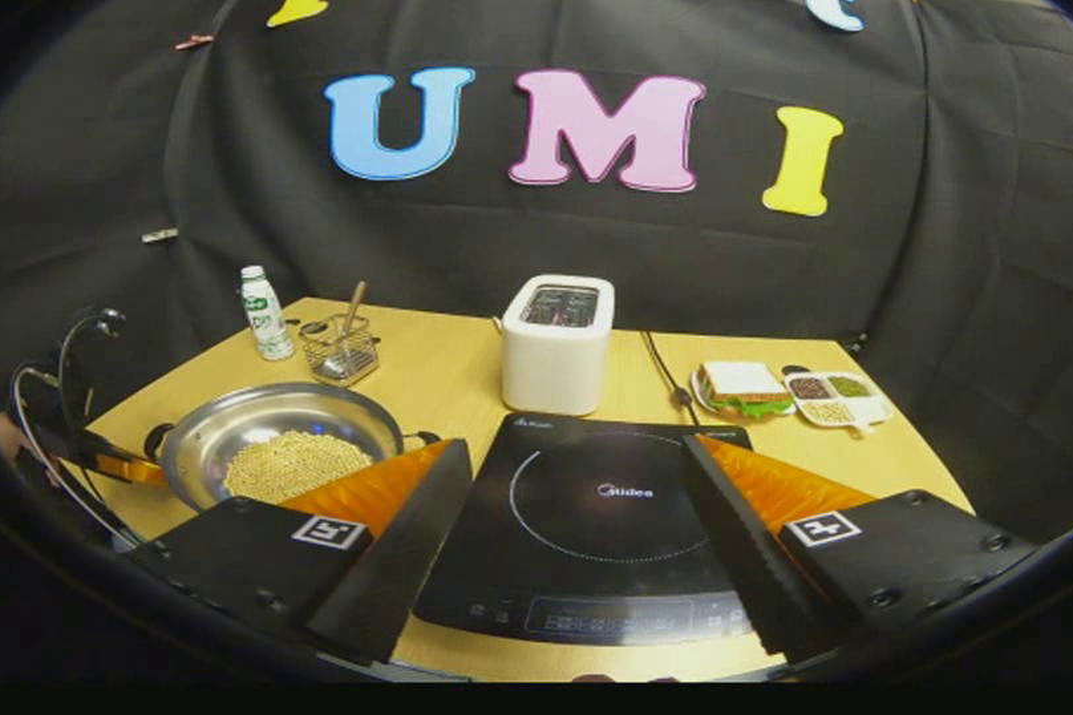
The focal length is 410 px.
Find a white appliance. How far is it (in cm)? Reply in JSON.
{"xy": [557, 320], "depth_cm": 44.4}
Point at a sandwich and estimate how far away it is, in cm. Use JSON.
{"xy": [740, 387], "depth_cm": 46.2}
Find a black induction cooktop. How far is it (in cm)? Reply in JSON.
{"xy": [575, 564], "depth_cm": 23.2}
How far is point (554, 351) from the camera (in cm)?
42.4
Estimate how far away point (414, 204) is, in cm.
74.9
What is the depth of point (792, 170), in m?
0.669
